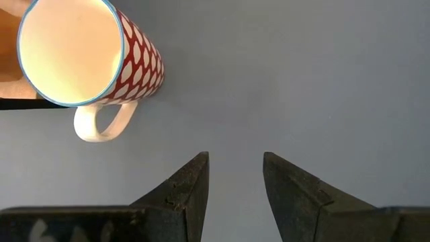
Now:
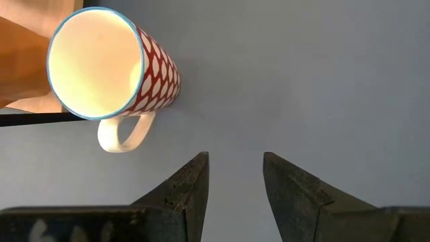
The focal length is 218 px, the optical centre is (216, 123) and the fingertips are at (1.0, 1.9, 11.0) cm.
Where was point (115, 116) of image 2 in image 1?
[93, 103]
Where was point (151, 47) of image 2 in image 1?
[133, 32]
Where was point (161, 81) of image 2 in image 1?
[143, 68]
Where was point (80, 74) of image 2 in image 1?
[55, 58]
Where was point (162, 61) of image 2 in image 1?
[144, 48]
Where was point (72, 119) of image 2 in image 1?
[47, 106]
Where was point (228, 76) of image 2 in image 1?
[214, 69]
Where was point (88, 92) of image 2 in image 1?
[63, 77]
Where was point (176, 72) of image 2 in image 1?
[160, 60]
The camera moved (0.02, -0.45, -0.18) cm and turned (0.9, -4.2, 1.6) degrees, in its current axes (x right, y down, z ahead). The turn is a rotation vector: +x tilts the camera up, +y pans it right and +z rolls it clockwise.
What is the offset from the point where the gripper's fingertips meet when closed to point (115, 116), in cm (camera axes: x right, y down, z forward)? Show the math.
In image 1: (93, 103)
Lens distortion: small
Corrected for the turn = (93, 103) rotated by (-0.9, 4.2, -1.6) degrees = (113, 110)
Disparity in y = 110 − 116 = -6 px, too small to triangulate
Estimated depth ≈ 15.9 cm
Right of the camera = (x − centre x) × depth ÷ focal length = (115 − 216) × 15.9 ÷ 218 = -7.4 cm
Down from the camera = (y − centre y) × depth ÷ focal length = (116 − 123) × 15.9 ÷ 218 = -0.5 cm
From the fingertips = (right, down, depth) − fingertips = (-7.4, -0.5, 15.9) − (1.0, 1.9, 11.0) = (-8.4, -2.4, 4.9) cm
Would the fingertips close on that exact spot? no
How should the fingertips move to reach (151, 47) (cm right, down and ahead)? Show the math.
In image 1: (133, 32)
Lens distortion: small
Corrected for the turn = (133, 32) rotated by (-0.9, 4.2, -1.6) degrees = (149, 40)
Disparity in y = 40 − 47 = -7 px, too small to triangulate
Estimated depth ≈ 15.5 cm
Right of the camera = (x − centre x) × depth ÷ focal length = (151 − 216) × 15.5 ÷ 218 = -4.6 cm
Down from the camera = (y − centre y) × depth ÷ focal length = (47 − 123) × 15.5 ÷ 218 = -5.4 cm
From the fingertips = (right, down, depth) − fingertips = (-4.6, -5.4, 15.5) − (1.0, 1.9, 11.0) = (-5.6, -7.3, 4.5) cm
Would the fingertips close on that exact spot? no
